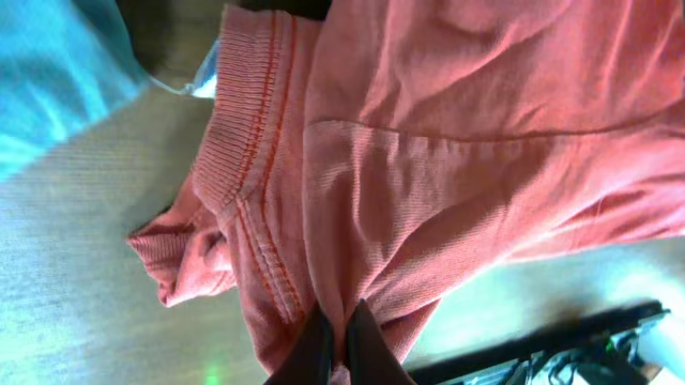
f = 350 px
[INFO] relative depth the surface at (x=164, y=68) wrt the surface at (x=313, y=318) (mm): 50
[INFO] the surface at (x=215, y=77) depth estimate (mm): 134
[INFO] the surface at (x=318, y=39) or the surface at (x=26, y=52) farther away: surface at (x=318, y=39)
